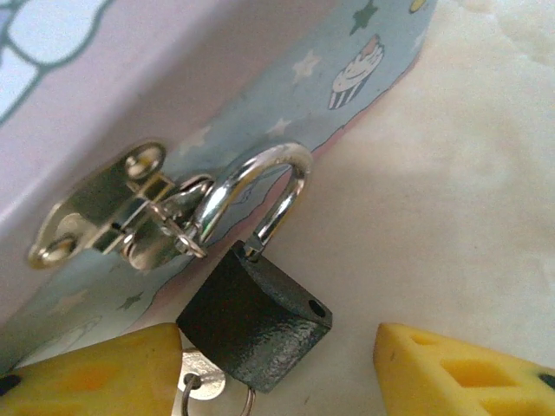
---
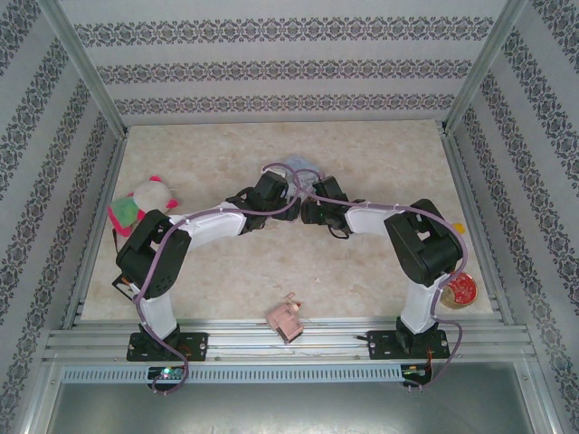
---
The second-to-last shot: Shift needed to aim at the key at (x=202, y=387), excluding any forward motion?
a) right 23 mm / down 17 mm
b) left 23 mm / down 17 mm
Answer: b
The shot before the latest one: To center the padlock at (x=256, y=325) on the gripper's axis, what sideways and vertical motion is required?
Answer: Left 6 mm / up 11 mm
